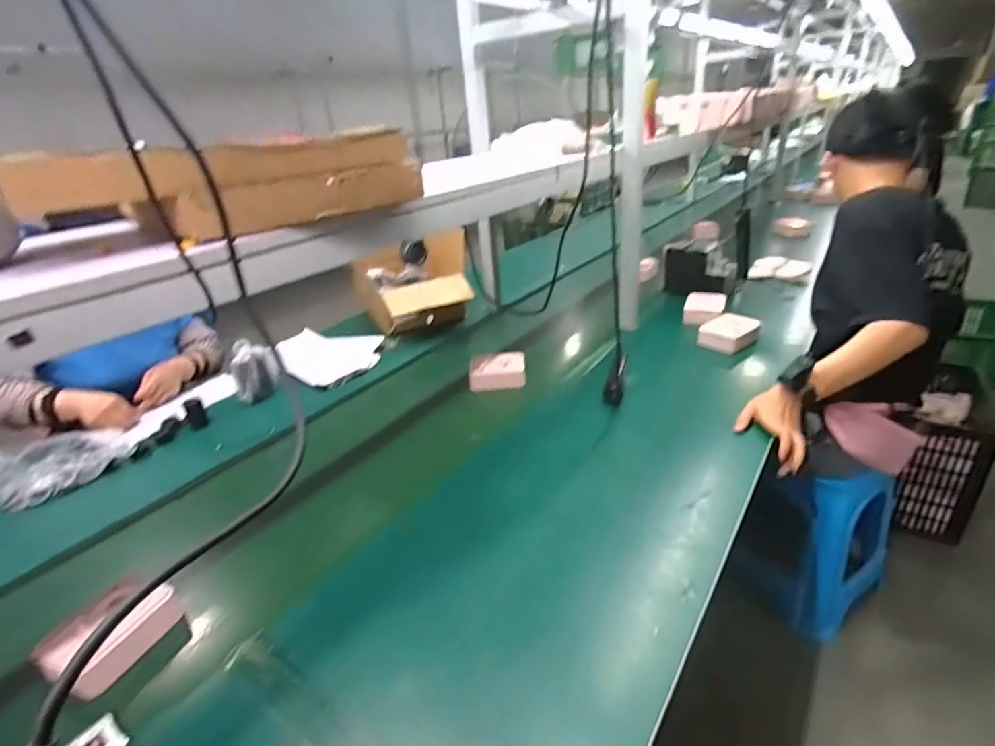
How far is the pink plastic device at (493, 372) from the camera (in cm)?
120.1
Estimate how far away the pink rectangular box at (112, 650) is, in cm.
64.3
